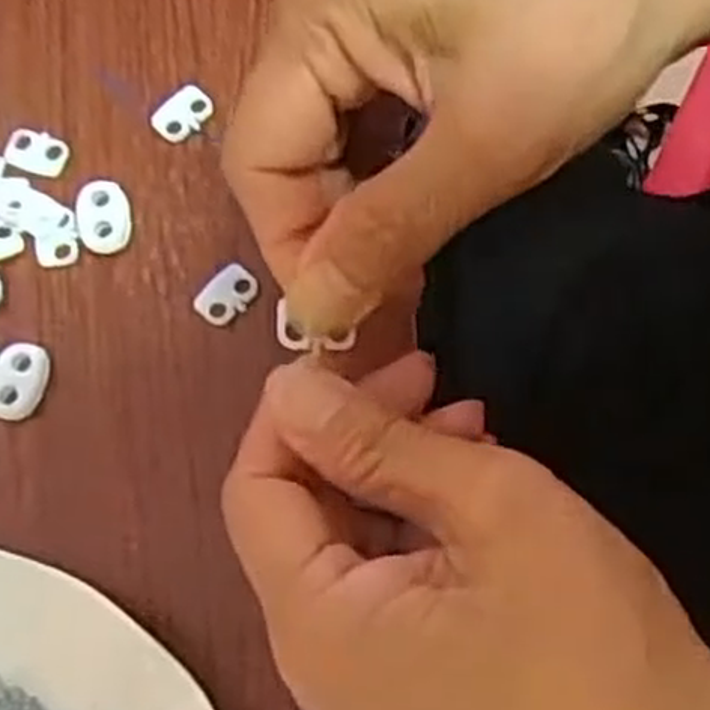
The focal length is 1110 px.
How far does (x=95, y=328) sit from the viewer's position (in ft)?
1.111

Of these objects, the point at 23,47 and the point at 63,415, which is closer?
the point at 63,415

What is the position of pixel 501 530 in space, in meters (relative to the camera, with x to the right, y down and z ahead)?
(0.030, 0.036, 0.224)

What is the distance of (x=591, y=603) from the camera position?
220mm

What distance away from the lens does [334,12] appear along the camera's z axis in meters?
0.239

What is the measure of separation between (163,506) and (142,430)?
2.3cm

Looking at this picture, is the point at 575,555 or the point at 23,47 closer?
the point at 575,555

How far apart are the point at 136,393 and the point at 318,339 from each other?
94 millimetres

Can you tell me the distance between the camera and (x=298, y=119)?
25.1 cm

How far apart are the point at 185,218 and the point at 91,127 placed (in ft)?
0.148

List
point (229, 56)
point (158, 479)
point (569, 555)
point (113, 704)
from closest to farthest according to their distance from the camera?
point (569, 555) < point (113, 704) < point (158, 479) < point (229, 56)

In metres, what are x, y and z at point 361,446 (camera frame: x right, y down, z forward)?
(0.002, 0.020, 0.240)

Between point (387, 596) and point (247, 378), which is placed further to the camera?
point (247, 378)

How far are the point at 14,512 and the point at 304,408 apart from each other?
0.404 ft

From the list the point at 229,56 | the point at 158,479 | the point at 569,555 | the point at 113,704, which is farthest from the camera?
the point at 229,56

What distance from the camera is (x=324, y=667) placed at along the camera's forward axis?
0.747ft

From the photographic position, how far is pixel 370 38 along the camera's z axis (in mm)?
241

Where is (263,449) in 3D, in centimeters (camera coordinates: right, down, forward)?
(-2.0, 2.1, 24.9)

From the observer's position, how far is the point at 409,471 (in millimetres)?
233

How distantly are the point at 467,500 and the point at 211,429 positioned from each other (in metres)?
0.123

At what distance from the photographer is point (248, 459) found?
0.249m

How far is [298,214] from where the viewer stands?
0.851 feet

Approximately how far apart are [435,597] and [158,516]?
4.96 inches
